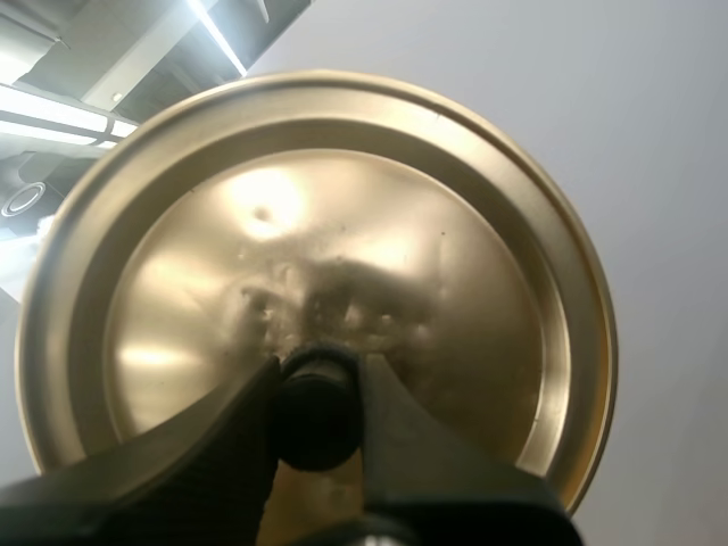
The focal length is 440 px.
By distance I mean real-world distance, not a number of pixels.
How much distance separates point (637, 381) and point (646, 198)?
0.193 metres

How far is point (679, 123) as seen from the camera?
40.8cm

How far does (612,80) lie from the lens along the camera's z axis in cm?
39.5

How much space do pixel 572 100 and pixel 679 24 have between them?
114mm

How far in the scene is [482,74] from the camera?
424mm

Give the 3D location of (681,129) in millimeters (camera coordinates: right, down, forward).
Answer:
(290, -134, 410)

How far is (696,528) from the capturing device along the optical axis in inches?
20.29

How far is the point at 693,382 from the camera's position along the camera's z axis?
0.473 m

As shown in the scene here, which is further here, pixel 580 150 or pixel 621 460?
pixel 621 460

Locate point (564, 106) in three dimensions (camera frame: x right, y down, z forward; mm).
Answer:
(174, -150, 397)

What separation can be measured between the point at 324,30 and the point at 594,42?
1.053 ft

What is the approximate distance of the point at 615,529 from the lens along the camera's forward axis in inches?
19.88

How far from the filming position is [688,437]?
0.488 metres

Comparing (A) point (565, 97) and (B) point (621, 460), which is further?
(B) point (621, 460)

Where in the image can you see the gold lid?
(342, 228)

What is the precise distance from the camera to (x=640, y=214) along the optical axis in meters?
0.424

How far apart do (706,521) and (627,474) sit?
12.7cm

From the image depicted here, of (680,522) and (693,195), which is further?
(680,522)
